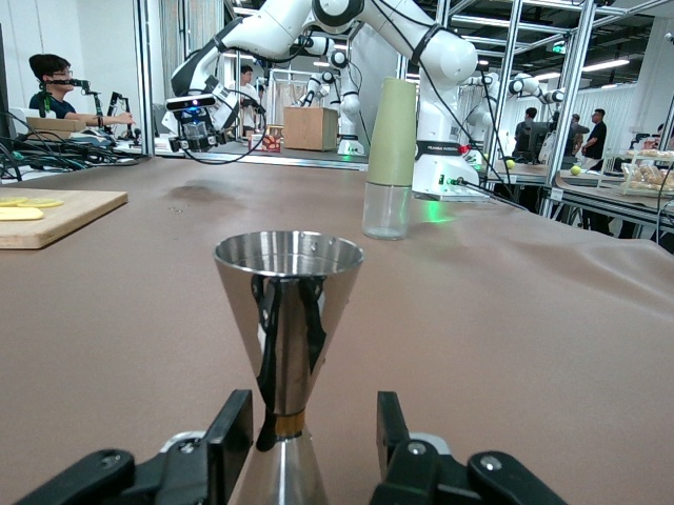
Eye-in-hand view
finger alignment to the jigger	Left: 0 cm / up: 6 cm.
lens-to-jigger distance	10 cm.
